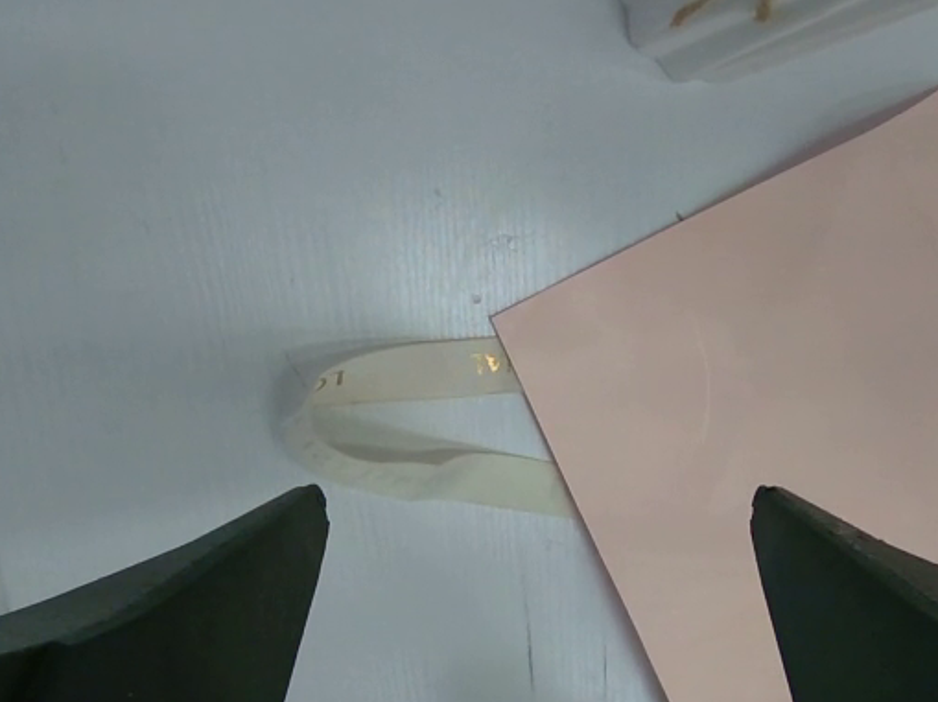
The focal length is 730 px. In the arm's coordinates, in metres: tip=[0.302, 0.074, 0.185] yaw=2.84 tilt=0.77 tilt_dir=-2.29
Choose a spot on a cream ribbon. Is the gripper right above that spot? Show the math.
Cream ribbon: at (362, 454)
Going straight down, the gripper lands at: (394, 389)
Gap right in the picture ≈ -0.015 m
Gap up in the picture ≈ -0.027 m
Picture right, in the arm's axes = (cos(yaw), sin(yaw)) = (cos(2.84), sin(2.84)) = (-0.955, 0.297)
Picture up, in the arm's axes = (-sin(yaw), cos(yaw)) = (-0.297, -0.955)
Move = gap right · picture right + gap up · picture up = -0.015 · (-0.955, 0.297) + (-0.027) · (-0.297, -0.955) = (0.022, 0.021) m
New position = tip + move = (0.302, 0.074) + (0.022, 0.021) = (0.324, 0.095) m
Distance to move = √(0.022² + 0.021²) = 0.030 m
Lined up (within 0.02 m)? 0.030 ≥ 0.02, so no
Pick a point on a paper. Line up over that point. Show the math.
Paper: at (885, 336)
Going straight down, the gripper lands at: (394, 389)
Gap right in the picture ≈ 0.262 m
Gap up in the picture ≈ 0.014 m
Picture right, in the arm's axes = (cos(yaw), sin(yaw)) = (cos(2.84), sin(2.84)) = (-0.955, 0.297)
Picture up, in the arm's axes = (-sin(yaw), cos(yaw)) = (-0.297, -0.955)
Move = gap right · picture right + gap up · picture up = 0.262 · (-0.955, 0.297) + 0.014 · (-0.297, -0.955) = (-0.254, 0.064) m
New position = tip + move = (0.302, 0.074) + (-0.254, 0.064) = (0.048, 0.138) m
Distance to move = √((-0.254)² + 0.064²) = 0.262 m
Already lined up (within 0.02 m)? 0.262 ≥ 0.02, so no
